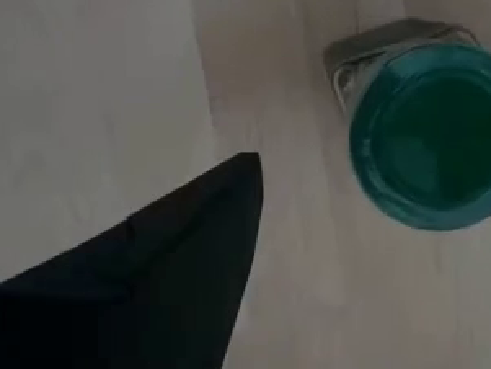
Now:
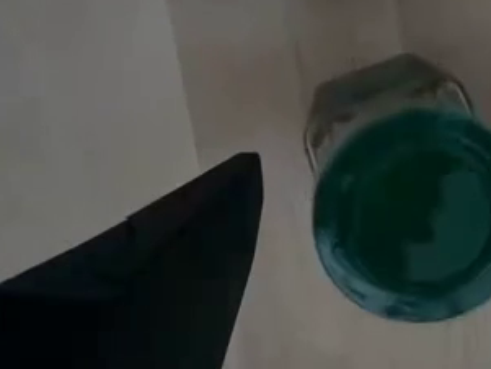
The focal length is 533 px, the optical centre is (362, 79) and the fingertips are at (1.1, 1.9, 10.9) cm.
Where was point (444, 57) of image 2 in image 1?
[446, 19]
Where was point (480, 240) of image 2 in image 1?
out of view
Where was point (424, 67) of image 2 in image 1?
[432, 24]
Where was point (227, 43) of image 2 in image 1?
[240, 6]
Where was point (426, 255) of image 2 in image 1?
[451, 169]
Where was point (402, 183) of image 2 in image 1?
[430, 106]
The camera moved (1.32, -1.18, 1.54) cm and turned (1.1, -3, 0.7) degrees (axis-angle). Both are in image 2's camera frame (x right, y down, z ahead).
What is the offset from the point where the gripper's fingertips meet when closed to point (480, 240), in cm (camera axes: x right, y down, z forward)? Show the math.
In image 1: out of view, so can't triangulate
Depth ~ 10.5 cm
Right of the camera = (x - centre x) * depth / focal length = (480 - 362) * 10.5 / 533 = 2.3 cm
Down from the camera = (y - centre y) * depth / focal length = (240 - 79) * 10.5 / 533 = 3.2 cm
From the fingertips = (right, down, depth) - fingertips = (2.3, 3.2, 10.5) - (1.1, 1.9, 10.9) = (1.2, 1.3, -0.4) cm
Between the fingers? maybe
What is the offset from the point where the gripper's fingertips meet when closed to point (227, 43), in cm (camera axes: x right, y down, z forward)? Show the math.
In image 1: (240, 6)
Lens distortion: small
With the camera's turn undone = (240, 6) rotated by (-1.1, 3, -0.7) degrees = (268, 18)
Parallax in x = 268 - 227 = 41 px
Pixels from centre = 268 - 362 = -94 px
Depth = (focal length * move right - pixels from centre * move ahead) / parallax = (533 * 1.32 - (-94) * 1.54) / 41 = (703.56 - (-144.76)) / 41 = 848.32 / 41 = 20.7 cm
Right of the camera = (x - centre x) * depth / focal length = (227 - 362) * 20.7 / 533 = -5.2 cm
Down from the camera = (y - centre y) * depth / focal length = (43 - 79) * 20.7 / 533 = -1.4 cm
From the fingertips = (right, down, depth) - fingertips = (-5.2, -1.4, 20.7) - (1.1, 1.9, 10.9) = (-6.3, -3.3, 9.8) cm
Between the fingers? no
